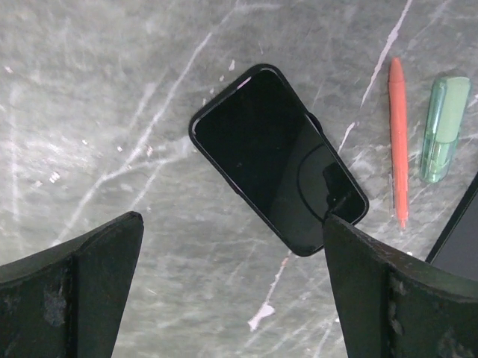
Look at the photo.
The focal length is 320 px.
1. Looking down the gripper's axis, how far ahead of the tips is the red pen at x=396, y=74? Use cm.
Close to 12.3 cm.
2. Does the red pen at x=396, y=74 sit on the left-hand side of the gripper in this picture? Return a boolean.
false
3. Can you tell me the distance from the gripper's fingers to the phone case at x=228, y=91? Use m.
Around 0.097 m to the phone case at x=228, y=91.
